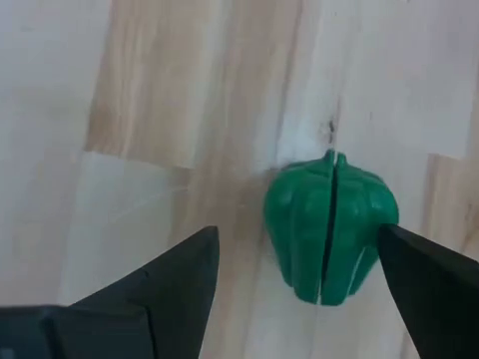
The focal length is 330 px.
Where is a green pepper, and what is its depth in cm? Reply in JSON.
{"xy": [330, 202], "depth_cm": 11.4}
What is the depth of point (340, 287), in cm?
11.6
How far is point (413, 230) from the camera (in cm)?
15.9
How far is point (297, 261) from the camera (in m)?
0.12
